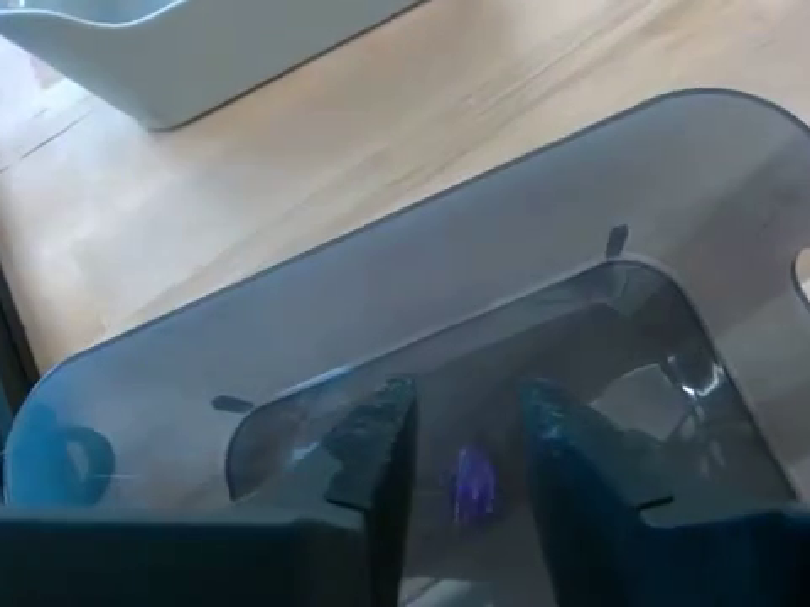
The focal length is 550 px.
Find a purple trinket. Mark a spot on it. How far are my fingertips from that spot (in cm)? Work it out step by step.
Where the fingertips would meet: at (472, 403), depth ~ 11.0 cm
Purple trinket: at (471, 481), depth ~ 18.1 cm
Ahead = object depth - fingertip depth = 18.1 - 11.0 = 7.1 cm
Right of the fingertips ~ 0.6 cm
Down from the fingertips ~ 3.8 cm
Straight-line distance = sqrt(ahead**2 + right**2 + down**2) = sqrt(7.1**2 + 0.6**2 + 3.8**2) = 8.1 cm
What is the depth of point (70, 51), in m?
0.188
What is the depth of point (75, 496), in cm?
13.9
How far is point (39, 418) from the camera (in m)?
0.131
